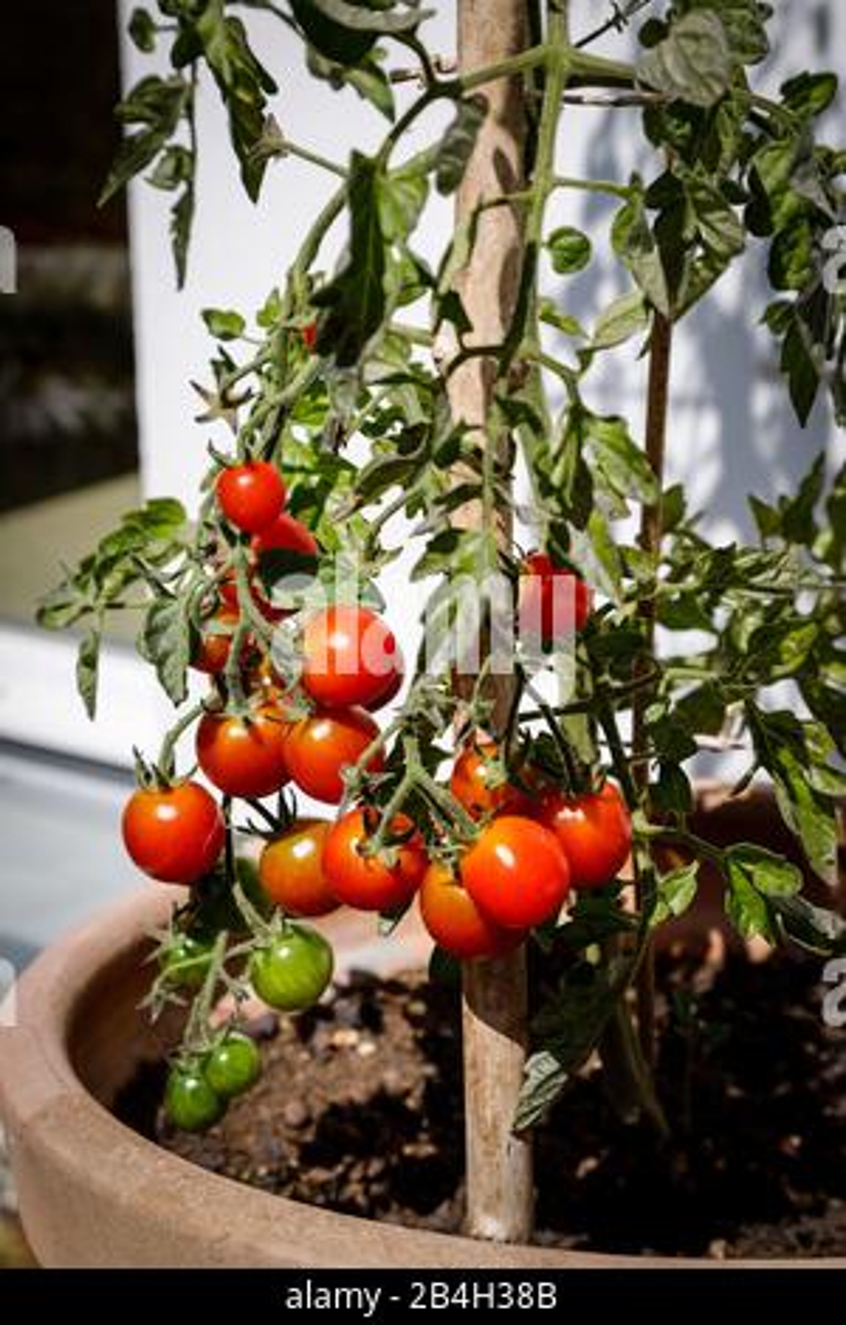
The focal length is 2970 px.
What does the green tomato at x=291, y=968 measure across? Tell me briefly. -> Roughly 2.3cm.
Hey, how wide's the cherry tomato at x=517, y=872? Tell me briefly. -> The cherry tomato at x=517, y=872: about 3.0cm.
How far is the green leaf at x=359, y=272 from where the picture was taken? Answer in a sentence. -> It's roughly 74.3cm from the lens.
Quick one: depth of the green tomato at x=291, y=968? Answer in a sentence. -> I'd estimate 92.1cm.
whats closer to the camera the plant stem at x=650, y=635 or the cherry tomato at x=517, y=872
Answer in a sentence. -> The cherry tomato sits closer.
